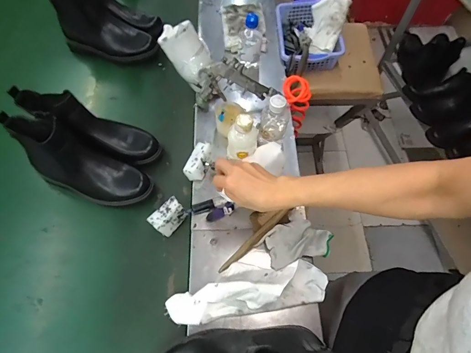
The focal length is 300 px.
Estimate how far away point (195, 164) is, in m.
0.615
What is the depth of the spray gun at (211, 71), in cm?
69.5
